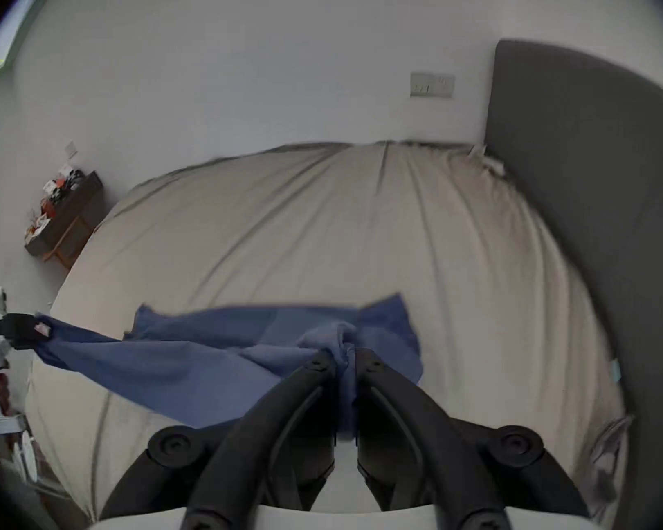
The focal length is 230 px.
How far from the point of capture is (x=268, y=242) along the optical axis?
0.548m

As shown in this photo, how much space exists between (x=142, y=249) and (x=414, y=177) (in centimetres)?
92.8

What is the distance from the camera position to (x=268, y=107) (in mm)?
816

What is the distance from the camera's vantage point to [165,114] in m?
0.796

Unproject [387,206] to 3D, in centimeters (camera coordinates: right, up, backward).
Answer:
(14.6, 15.1, -57.8)

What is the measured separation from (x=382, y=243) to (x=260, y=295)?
27.9cm

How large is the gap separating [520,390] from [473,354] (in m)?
0.108

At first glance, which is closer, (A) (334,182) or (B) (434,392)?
(B) (434,392)

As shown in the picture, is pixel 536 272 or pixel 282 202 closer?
pixel 536 272

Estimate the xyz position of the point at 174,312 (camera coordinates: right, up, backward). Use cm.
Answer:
(-35.0, -10.8, -43.8)

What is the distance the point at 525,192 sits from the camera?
55.6 cm

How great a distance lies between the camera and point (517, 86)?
44.5 cm

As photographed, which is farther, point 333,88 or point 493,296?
point 333,88

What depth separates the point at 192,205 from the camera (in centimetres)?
74.2

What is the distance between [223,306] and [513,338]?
54.9 cm

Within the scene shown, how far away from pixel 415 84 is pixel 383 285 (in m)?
0.823

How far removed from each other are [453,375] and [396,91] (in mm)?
960

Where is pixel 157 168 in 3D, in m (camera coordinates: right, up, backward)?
(-1.030, 0.546, -1.044)

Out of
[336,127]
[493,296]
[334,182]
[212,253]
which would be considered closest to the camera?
[493,296]

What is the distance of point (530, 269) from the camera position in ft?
1.265

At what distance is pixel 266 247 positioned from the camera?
21.26 inches

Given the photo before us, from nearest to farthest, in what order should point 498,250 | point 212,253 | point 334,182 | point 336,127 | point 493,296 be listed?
point 493,296 < point 498,250 < point 212,253 < point 334,182 < point 336,127

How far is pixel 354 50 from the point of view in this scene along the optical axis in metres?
0.613
